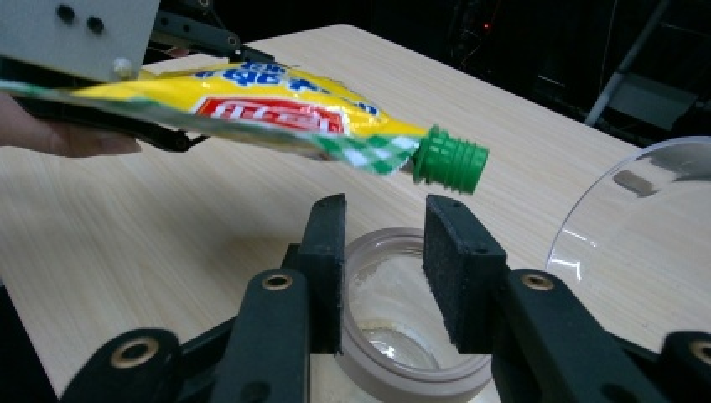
3D distance between the surface at (161, 20) and the surface at (394, 251) (cm) = 15.7
the surface at (347, 368) depth estimate (cm) = 13.8
dist the surface at (32, 178) to the surface at (267, 155) (cm) = 19.6
the surface at (32, 178) or the surface at (161, 20) nearer camera = surface at (161, 20)
the surface at (347, 368) to the surface at (339, 293) straight line (cm) = 7.7
the surface at (267, 155) depth from viewpoint (cm) = 36.6
the surface at (581, 286) observed depth (cm) = 14.9
